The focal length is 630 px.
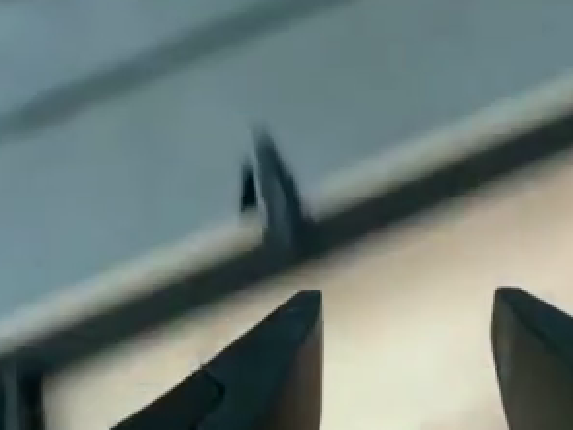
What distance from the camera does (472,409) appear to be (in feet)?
0.847

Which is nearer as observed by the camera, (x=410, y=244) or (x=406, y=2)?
(x=410, y=244)

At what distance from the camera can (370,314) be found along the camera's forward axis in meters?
0.298

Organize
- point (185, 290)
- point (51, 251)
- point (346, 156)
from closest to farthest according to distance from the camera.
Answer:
point (185, 290), point (346, 156), point (51, 251)

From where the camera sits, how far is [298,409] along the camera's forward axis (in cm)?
7.8

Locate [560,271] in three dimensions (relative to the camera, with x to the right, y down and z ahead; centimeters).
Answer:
(12.8, 2.6, 27.9)

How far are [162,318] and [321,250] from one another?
86mm

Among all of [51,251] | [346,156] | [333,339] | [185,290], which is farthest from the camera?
[51,251]

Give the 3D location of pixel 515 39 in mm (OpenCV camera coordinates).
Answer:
(603, -459, 1585)

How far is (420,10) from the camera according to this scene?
1.764 meters

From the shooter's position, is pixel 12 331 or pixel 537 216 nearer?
pixel 537 216

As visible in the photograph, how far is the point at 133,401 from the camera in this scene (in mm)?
310

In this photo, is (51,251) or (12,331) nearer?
(12,331)

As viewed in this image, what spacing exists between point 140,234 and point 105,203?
6.83 inches

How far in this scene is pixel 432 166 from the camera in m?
0.315

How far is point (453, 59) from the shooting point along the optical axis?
1618 millimetres

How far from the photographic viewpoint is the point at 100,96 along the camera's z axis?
2.026 m

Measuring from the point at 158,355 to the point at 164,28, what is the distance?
6.302 ft

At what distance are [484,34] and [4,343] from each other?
1569 millimetres

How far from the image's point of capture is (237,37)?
1967 millimetres

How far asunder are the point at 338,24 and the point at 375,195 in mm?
1628

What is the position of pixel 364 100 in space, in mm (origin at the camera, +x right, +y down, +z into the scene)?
(209, -301, 1642)

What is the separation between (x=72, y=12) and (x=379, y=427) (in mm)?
2317
